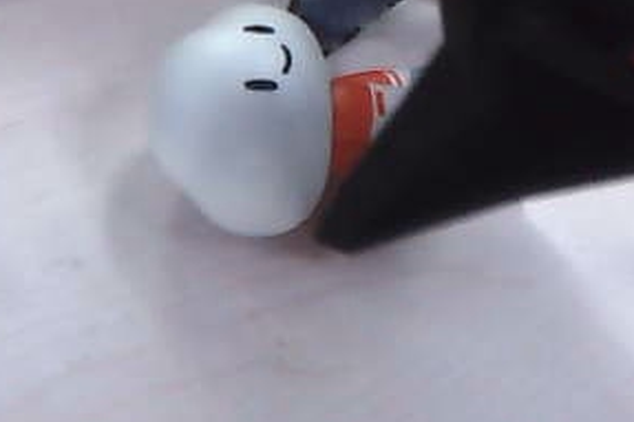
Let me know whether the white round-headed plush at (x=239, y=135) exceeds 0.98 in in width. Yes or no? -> Yes
